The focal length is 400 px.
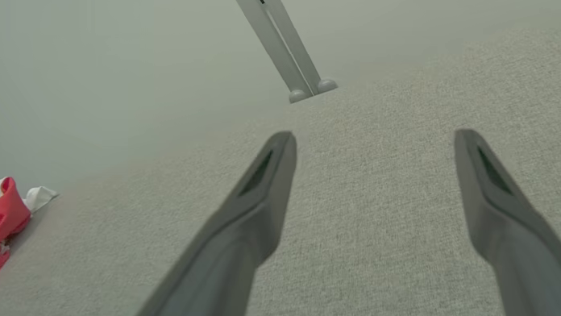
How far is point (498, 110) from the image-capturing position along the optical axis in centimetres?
28.5

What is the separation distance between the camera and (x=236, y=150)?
453mm

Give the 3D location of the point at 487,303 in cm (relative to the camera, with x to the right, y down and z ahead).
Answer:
(10.3, 7.4, 19.4)

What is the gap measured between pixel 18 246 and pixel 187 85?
437 millimetres

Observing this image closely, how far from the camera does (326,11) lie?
0.724 m

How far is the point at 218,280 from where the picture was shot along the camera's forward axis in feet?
0.243

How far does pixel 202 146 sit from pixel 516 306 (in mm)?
466

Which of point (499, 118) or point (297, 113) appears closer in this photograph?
point (499, 118)

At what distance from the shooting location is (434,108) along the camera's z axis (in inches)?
13.00

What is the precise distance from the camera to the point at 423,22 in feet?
2.290

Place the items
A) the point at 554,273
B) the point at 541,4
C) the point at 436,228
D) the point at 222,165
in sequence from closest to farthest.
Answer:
the point at 554,273
the point at 436,228
the point at 222,165
the point at 541,4

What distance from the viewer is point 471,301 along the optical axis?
0.652 ft

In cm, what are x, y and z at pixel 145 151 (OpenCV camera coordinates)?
(-31.1, -2.0, 102.2)

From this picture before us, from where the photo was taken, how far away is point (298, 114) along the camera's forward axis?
17.92 inches

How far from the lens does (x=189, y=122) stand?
0.947 m

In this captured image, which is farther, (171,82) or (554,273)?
(171,82)

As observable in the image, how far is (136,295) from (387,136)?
23.1 cm

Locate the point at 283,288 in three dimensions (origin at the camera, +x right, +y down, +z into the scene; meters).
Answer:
(0.003, 0.082, 0.268)

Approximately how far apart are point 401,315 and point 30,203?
583 millimetres

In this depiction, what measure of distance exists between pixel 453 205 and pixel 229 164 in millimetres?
248

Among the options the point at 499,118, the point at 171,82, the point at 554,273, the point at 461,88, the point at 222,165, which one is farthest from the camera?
the point at 171,82

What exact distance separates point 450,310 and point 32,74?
98.1cm

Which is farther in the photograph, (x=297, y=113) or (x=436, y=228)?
(x=297, y=113)
